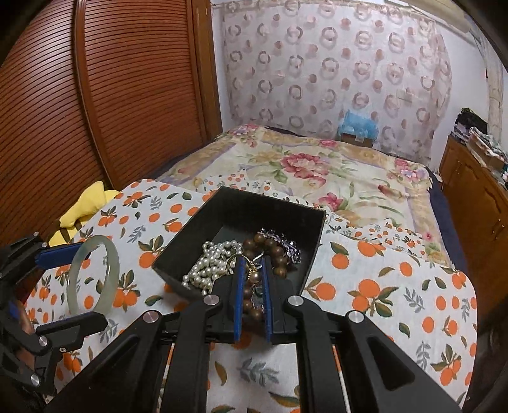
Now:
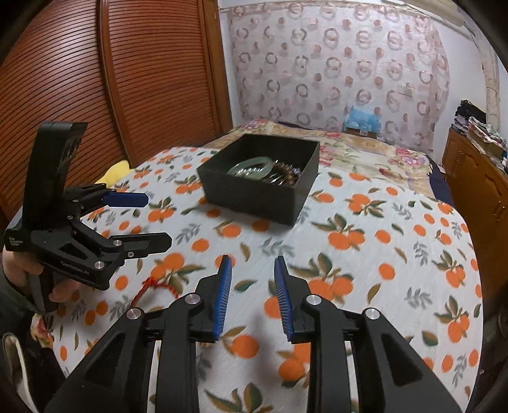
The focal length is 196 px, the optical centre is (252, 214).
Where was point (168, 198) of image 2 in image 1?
[131, 271]
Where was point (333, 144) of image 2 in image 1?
[328, 155]
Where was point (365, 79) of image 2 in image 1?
[363, 82]
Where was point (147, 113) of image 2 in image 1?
[126, 123]
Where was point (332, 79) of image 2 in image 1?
[328, 80]
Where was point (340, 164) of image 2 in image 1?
[336, 181]
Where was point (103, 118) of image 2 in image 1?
[79, 131]
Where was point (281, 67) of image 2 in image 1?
[274, 67]
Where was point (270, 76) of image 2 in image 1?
[261, 76]
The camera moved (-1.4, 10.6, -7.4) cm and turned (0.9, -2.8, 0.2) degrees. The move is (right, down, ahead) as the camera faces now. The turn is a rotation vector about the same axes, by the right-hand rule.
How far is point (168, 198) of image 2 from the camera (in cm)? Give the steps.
In image 1: (131, 271)
Lens distortion: too large to triangulate
Depth by eye ≈ 29.7 cm
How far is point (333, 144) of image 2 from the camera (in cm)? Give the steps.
In image 1: (328, 155)
Lens distortion: too large to triangulate
Depth by eye ≈ 109.7 cm
